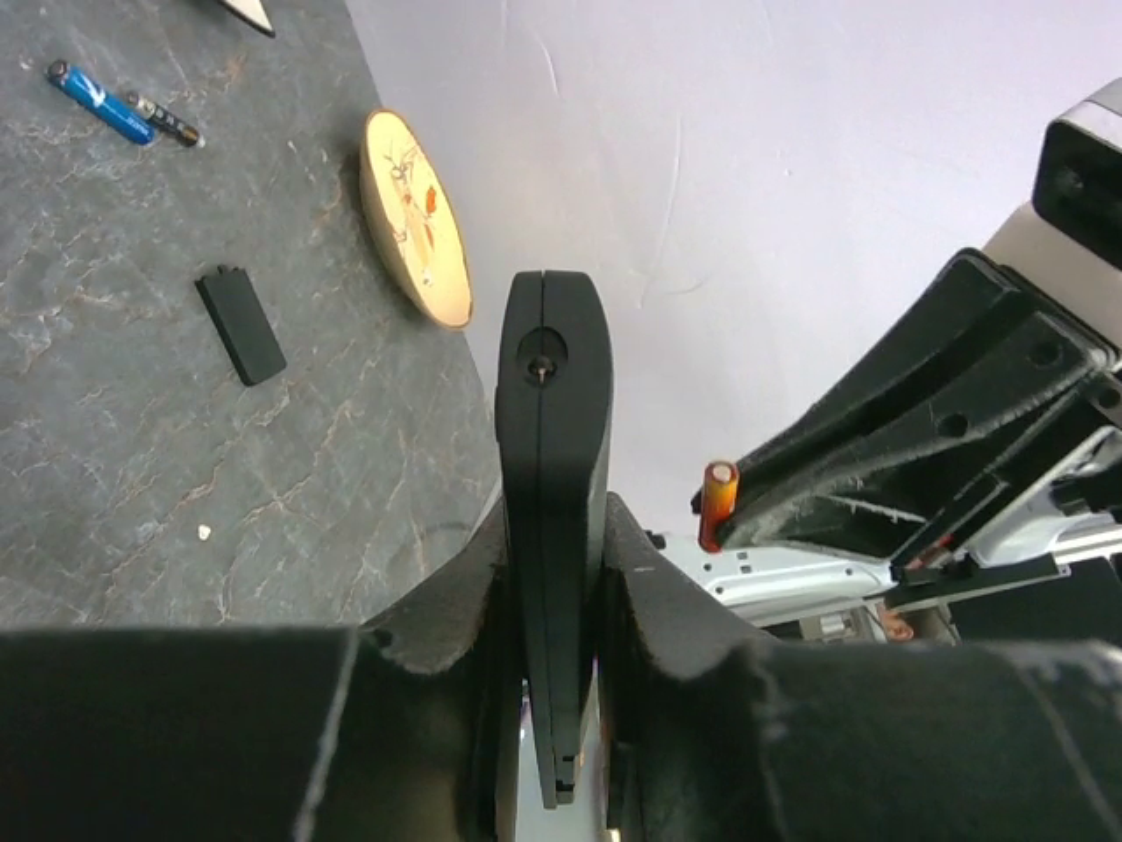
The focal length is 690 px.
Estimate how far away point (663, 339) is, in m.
0.761
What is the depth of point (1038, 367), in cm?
20.3
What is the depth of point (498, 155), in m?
0.702
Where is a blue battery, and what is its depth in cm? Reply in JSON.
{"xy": [67, 78], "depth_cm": 27.2}
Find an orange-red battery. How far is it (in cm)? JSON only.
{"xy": [723, 478], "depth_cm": 21.1}
